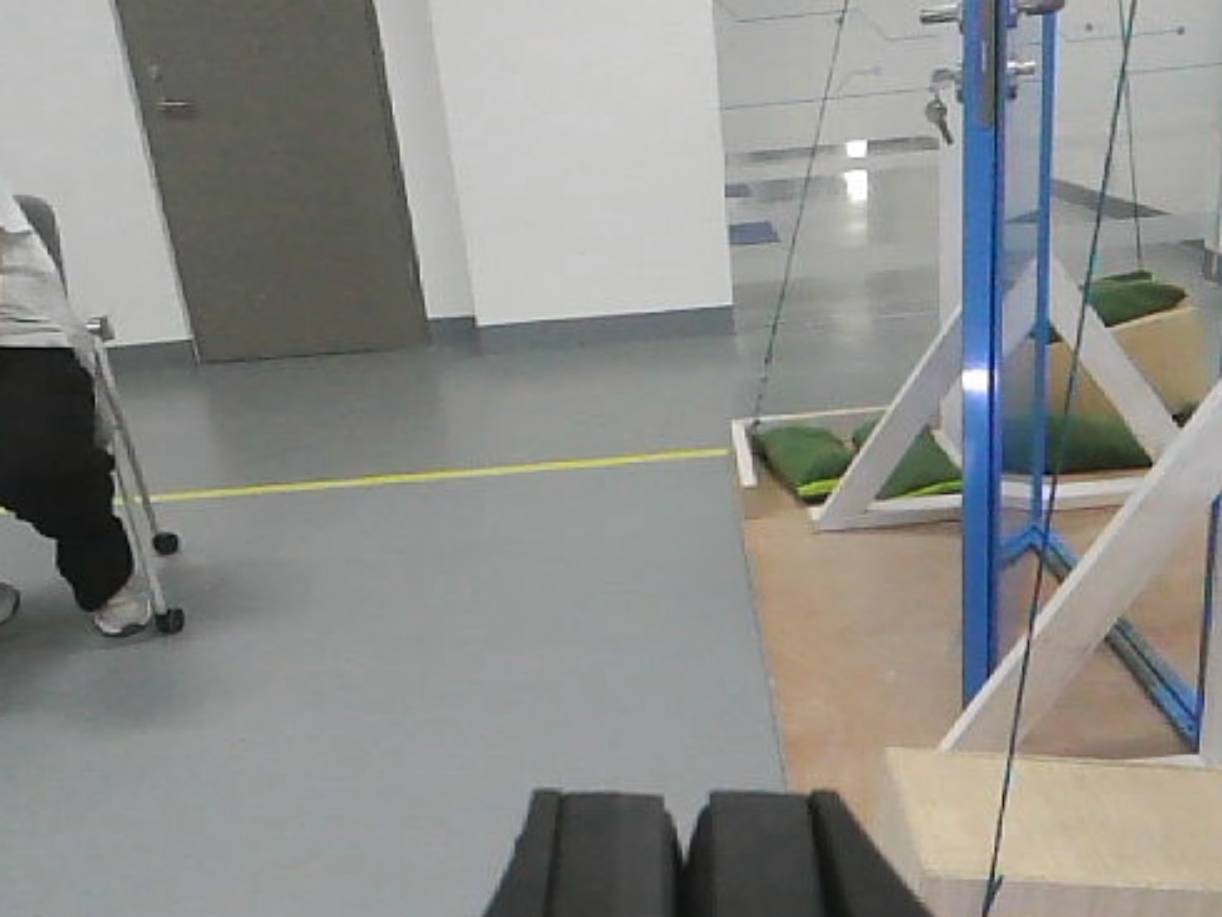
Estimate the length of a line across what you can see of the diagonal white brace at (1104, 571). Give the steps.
Physical size: about 8.9 cm
Edges: (1082, 555), (1136, 596)
Apparent size = sqrt((1136 - 1082)^2 + (596 - 555)^2) = 68 px
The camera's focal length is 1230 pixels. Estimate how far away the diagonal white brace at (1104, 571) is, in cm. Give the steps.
Depth = focal length * physical size / apparent size = 1230 * 8.9 / 68 = 161.0 cm
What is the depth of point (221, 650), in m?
2.471
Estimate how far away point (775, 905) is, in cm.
9.7
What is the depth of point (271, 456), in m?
3.765
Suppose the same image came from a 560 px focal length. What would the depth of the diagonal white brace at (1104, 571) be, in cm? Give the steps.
Depth = focal length * physical size / apparent size = 560 * 8.9 / 68 = 73.3 cm
